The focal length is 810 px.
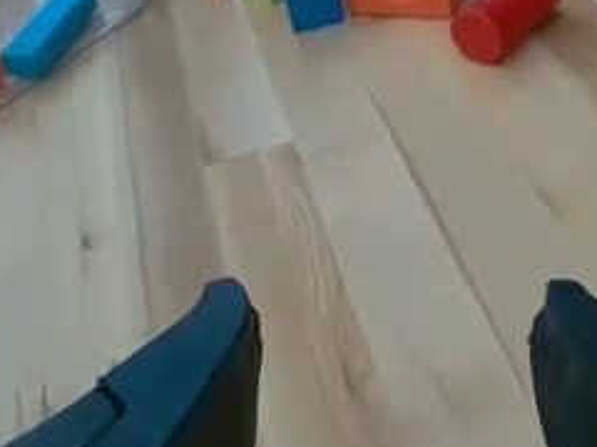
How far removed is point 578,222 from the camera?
0.315 m

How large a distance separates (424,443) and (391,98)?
18.6cm

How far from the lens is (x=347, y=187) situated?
355mm

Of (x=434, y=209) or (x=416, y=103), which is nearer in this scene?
(x=434, y=209)

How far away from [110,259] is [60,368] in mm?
56

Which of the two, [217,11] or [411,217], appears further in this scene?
[217,11]

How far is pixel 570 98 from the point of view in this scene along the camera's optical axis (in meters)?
0.367

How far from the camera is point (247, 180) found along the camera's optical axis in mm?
372

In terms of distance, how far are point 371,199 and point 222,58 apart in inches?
5.92

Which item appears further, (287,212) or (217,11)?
(217,11)

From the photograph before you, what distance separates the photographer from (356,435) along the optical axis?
270 millimetres

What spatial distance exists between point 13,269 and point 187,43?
0.175 m

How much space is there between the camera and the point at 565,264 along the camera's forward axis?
0.994 ft

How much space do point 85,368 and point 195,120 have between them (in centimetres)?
15.0

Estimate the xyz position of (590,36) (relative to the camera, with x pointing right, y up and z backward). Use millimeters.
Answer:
(148, 95, -398)

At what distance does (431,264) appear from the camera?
1.036 feet

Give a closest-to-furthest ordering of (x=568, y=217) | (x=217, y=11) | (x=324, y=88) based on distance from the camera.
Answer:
1. (x=568, y=217)
2. (x=324, y=88)
3. (x=217, y=11)

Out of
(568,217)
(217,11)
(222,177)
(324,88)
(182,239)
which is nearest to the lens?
(568,217)

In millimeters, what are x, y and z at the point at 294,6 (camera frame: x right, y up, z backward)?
(-2, 120, -439)

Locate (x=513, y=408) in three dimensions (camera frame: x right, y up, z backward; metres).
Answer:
(0.071, -0.061, -0.266)

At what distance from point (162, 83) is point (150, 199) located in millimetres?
95

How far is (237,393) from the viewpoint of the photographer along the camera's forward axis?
87 millimetres

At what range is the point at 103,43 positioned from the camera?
48.5 cm
